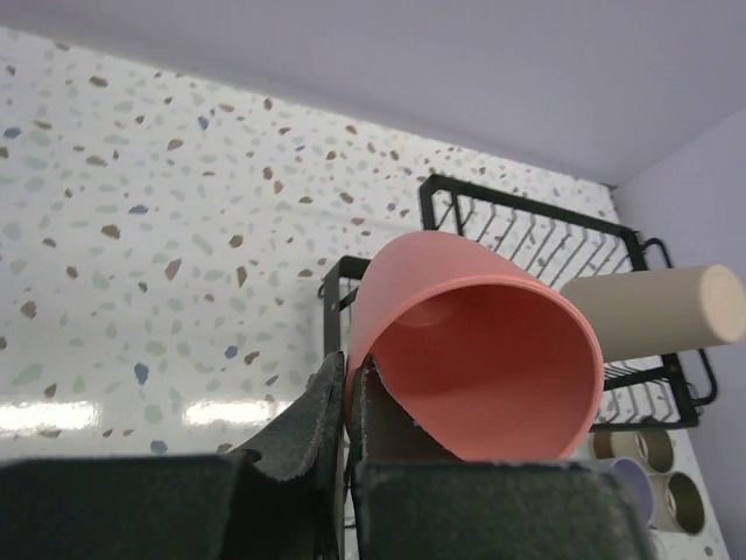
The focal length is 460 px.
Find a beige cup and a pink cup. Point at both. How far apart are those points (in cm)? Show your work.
Beige cup: pixel (671, 309), depth ≈ 34.3 cm
Pink cup: pixel (487, 356), depth ≈ 18.7 cm
Gap across the image ≈ 17.9 cm
Depth gap = 34.3 - 18.7 = 15.6 cm
Total distance = sqrt(gap across the image^2 + depth gap^2) = sqrt(17.9^2 + 15.6^2) = 23.7 cm
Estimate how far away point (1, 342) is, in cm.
40.5
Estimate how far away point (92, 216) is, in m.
0.48
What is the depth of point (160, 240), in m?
0.50
